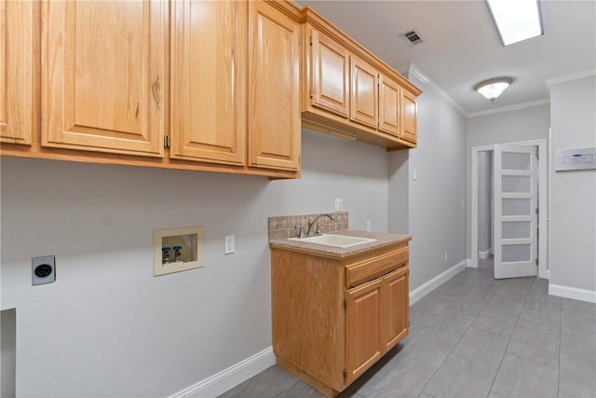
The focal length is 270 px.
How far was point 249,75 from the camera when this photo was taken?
5.14 feet

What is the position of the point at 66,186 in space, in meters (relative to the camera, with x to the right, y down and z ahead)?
(-1.06, -0.06, 1.26)

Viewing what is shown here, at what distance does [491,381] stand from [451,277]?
2599mm

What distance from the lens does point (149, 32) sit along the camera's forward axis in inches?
47.0

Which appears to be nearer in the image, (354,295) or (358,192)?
(354,295)

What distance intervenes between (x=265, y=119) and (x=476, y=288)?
3.85m

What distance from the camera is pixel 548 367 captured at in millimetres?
2059

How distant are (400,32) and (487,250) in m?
5.11

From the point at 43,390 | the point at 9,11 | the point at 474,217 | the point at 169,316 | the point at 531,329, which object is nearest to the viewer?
the point at 9,11

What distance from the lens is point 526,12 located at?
2285mm

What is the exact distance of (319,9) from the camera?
2.27 m

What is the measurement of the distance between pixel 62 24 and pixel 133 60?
23 cm

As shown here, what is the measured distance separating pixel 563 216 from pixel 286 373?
3.87 meters

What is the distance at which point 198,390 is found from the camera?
170cm

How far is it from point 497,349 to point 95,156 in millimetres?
3114

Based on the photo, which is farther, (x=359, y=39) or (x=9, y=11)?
(x=359, y=39)

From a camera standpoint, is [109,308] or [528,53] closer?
[109,308]

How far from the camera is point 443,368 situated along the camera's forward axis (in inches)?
81.0

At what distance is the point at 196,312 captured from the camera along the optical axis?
5.57 ft

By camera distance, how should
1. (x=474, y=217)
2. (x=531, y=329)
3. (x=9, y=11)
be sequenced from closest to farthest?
(x=9, y=11) → (x=531, y=329) → (x=474, y=217)

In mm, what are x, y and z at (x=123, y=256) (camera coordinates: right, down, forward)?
(-905, 299, 1426)

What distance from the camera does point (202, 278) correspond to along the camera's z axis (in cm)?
172

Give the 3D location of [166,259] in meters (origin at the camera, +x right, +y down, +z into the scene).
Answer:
(-0.77, 0.35, 1.60)
